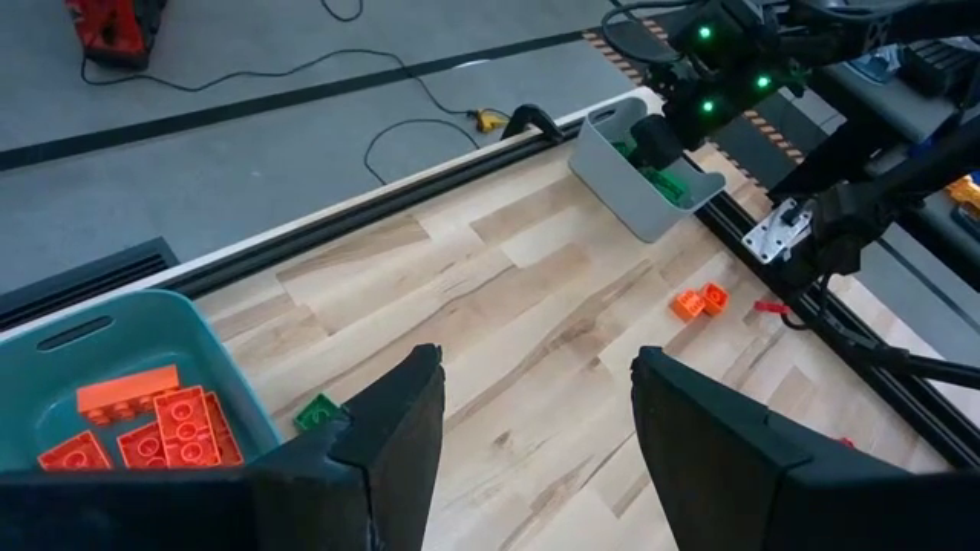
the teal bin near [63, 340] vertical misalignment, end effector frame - 10.9 cm down.
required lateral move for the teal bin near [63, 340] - Left.
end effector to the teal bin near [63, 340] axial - 22.4 cm.
